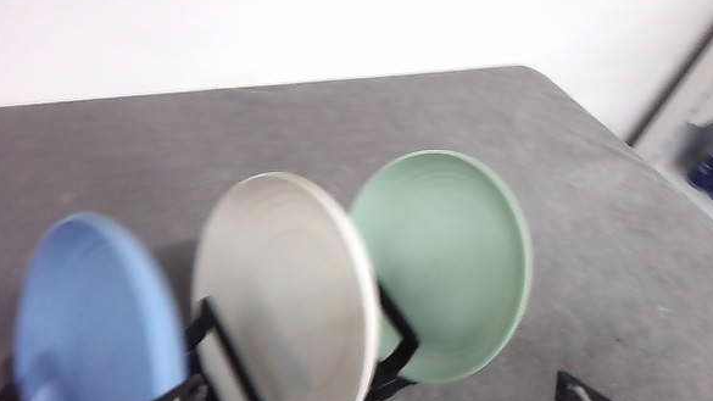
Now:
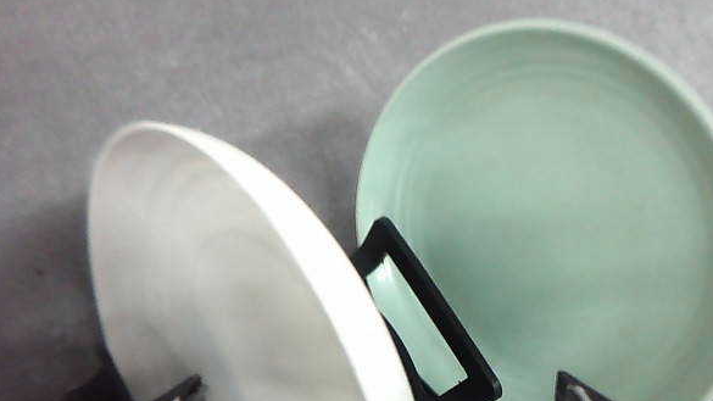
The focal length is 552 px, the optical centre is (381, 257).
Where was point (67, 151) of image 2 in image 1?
[162, 221]
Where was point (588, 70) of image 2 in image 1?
[455, 173]
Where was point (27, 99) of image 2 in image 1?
[138, 191]
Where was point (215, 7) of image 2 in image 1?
[251, 149]
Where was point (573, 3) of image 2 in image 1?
[478, 160]
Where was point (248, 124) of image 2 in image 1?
hidden
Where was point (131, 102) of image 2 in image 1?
[200, 197]
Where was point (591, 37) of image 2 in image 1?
[454, 157]
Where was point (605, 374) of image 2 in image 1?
[474, 332]
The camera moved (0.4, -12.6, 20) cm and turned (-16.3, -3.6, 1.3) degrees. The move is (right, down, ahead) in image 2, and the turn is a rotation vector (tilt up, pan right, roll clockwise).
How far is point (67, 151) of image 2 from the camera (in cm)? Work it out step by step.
Match in image 1: (162, 221)
Lens distortion: small
Corrected for the turn = (162, 221) rotated by (16.3, 3.6, -1.3) degrees = (187, 64)
Shift in x = 187 − 67 = 120 px
Pixels from centre = 187 − 381 = -194 px
Depth = (focal length × move right − pixels from centre × move ahead) ÷ shift = (552 × 0.4 − (-194) × 20) ÷ 120 = (220.8 − (-3880)) ÷ 120 = 4100.8 ÷ 120 = 34.2 cm
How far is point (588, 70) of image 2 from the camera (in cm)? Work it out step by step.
Match in image 1: (455, 173)
Lens distortion: small
Corrected for the turn = (455, 173) rotated by (16.3, 3.6, -1.3) degrees = (495, -4)
Shift in x = 495 − 588 = -93 px
Pixels from centre = 495 − 381 = 114 px
Depth = (focal length × move right − pixels from centre × move ahead) ÷ shift = (552 × 0.4 − 114 × 20) ÷ (-93) = (220.8 − 2280) ÷ (-93) = -2059.2 ÷ (-93) = 22.1 cm
